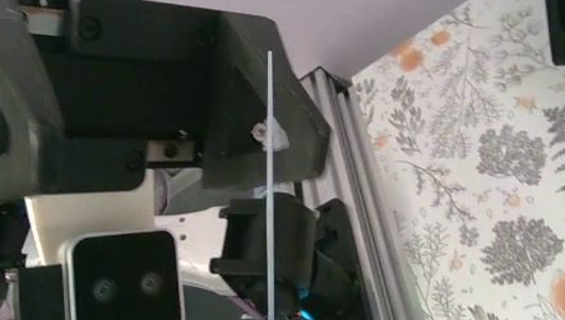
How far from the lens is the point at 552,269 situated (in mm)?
424

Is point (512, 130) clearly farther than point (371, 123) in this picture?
No

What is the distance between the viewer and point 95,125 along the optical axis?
0.190 m

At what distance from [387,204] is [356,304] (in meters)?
0.105

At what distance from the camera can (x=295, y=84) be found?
160mm

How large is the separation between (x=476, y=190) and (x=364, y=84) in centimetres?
21.5

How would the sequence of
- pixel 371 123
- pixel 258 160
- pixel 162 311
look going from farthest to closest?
pixel 371 123, pixel 162 311, pixel 258 160

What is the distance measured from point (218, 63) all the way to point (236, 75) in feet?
0.041

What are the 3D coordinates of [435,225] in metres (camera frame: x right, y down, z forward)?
(0.140, 0.060, 0.508)

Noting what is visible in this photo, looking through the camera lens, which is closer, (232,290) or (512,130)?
(232,290)

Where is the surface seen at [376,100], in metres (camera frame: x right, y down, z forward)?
(0.108, -0.069, 0.633)

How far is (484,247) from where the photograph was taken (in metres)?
0.467

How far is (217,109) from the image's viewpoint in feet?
0.659

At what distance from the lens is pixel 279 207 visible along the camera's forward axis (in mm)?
437

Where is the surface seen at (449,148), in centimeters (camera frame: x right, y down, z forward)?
(16.3, -1.1, 53.7)

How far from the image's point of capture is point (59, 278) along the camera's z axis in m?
0.199

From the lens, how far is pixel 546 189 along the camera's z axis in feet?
1.497

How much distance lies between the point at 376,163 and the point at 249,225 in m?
0.201

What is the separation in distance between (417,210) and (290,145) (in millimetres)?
395

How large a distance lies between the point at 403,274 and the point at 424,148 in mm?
132

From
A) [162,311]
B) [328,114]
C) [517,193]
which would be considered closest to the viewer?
[162,311]

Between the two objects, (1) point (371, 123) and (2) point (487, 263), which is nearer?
(2) point (487, 263)

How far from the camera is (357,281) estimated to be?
0.520 meters
